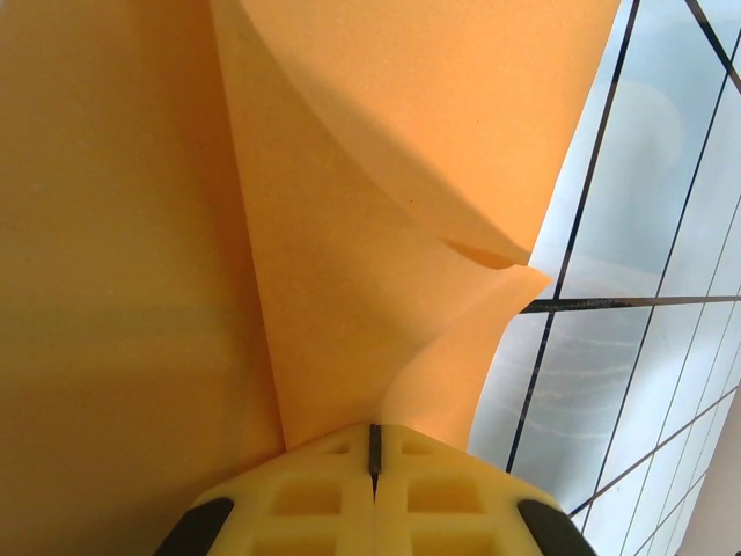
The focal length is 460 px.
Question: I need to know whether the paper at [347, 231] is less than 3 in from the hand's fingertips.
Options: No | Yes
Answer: Yes

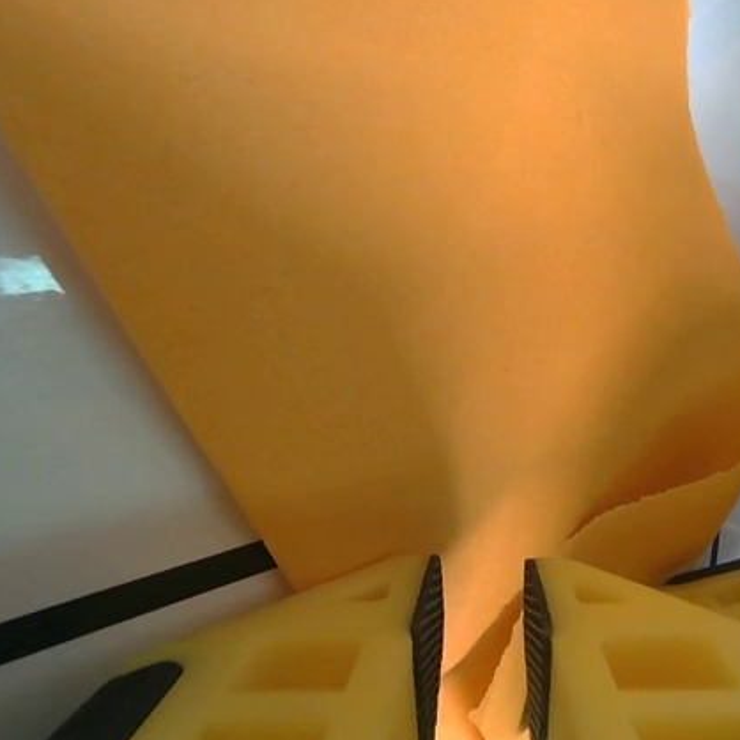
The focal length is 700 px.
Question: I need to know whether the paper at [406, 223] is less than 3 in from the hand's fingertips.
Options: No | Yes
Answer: Yes

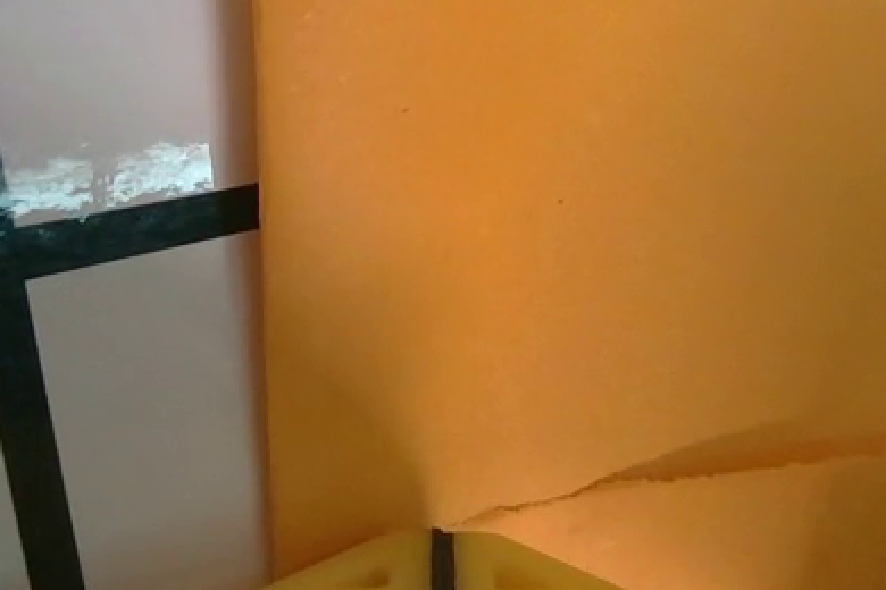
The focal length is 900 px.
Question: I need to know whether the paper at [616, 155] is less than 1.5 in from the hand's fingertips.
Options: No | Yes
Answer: No

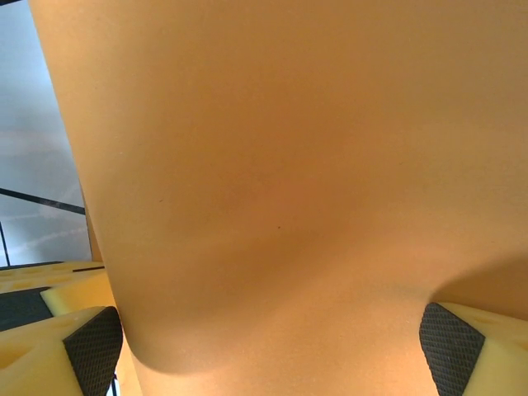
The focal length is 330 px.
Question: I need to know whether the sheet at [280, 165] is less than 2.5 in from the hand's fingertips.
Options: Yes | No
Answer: Yes

